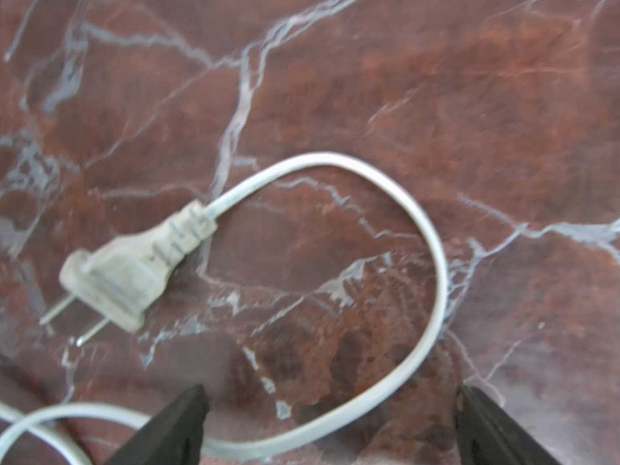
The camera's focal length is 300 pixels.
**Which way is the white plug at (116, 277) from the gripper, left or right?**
left

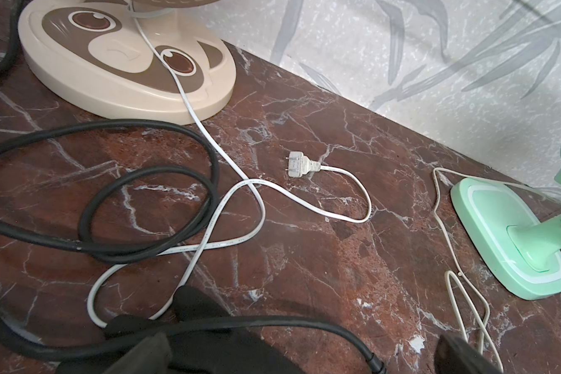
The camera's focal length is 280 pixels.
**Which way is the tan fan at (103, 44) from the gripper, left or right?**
left

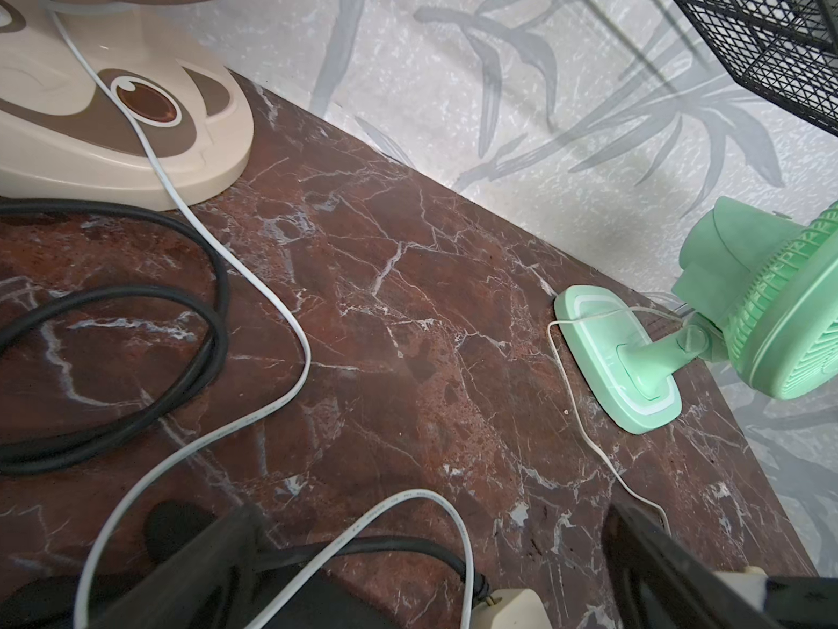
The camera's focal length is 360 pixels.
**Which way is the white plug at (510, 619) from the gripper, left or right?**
right

